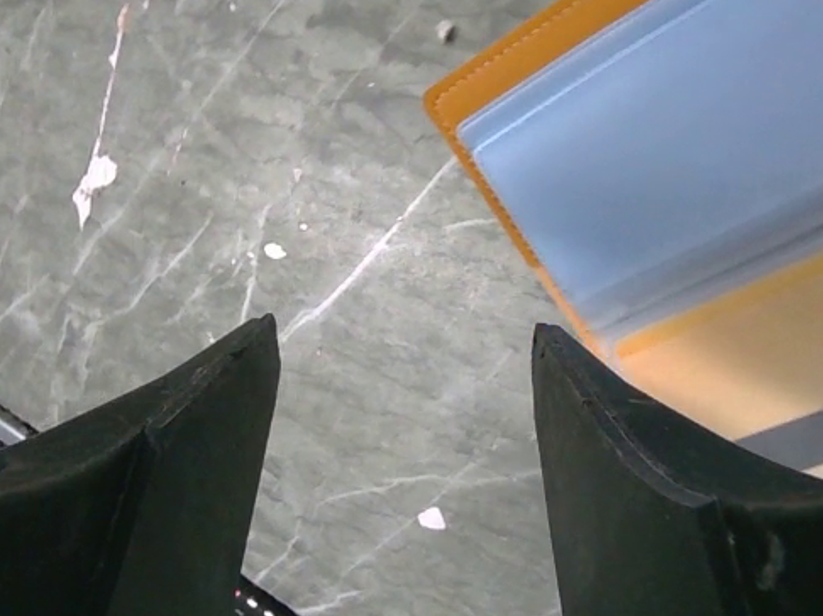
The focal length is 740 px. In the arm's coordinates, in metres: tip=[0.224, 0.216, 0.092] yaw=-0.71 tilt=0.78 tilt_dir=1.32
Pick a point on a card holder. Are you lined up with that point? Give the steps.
Card holder: at (783, 190)
Where the gripper would land, going straight down: (519, 262)
Gap right in the picture ≈ 0.070 m
Gap up in the picture ≈ 0.026 m
Picture right, in the arm's axes = (cos(yaw), sin(yaw)) = (cos(-0.71), sin(-0.71)) = (0.758, -0.652)
Picture up, in the arm's axes = (-sin(yaw), cos(yaw)) = (0.652, 0.758)
Move = gap right × picture right + gap up × picture up = 0.070 × (0.758, -0.652) + 0.026 × (0.652, 0.758) = (0.070, -0.026) m
Target = tip + move = (0.224, 0.216) + (0.070, -0.026) = (0.294, 0.190) m
Distance to move = √(0.070² + (-0.026)²) = 0.075 m
Lined up (within 0.02 m)? 0.075 ≥ 0.02, so no
